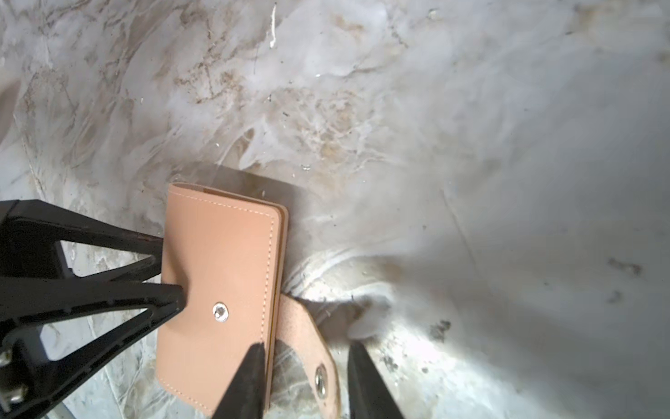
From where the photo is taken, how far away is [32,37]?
0.822 feet

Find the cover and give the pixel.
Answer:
[220,274]

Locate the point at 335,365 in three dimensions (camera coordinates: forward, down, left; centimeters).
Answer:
(13.2, 6.0, 0.1)

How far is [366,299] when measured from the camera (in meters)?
0.136

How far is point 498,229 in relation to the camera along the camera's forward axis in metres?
0.113

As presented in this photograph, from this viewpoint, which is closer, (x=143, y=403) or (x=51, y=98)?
(x=143, y=403)

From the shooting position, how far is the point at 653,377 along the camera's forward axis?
0.101m

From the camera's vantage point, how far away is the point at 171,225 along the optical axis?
0.161 meters

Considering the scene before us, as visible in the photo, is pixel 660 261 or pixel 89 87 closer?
pixel 660 261

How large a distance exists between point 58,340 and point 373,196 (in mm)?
328

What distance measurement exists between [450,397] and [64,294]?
158mm

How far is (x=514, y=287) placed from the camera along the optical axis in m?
0.113

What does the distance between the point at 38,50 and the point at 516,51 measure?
1.217 feet

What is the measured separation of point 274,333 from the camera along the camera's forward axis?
0.149m

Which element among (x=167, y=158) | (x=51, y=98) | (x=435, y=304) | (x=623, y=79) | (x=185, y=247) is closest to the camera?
(x=623, y=79)

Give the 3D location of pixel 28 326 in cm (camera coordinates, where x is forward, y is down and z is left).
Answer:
(11.0, 4.2, 11.8)

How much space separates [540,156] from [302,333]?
11.5 centimetres

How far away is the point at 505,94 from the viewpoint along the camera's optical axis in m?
0.107
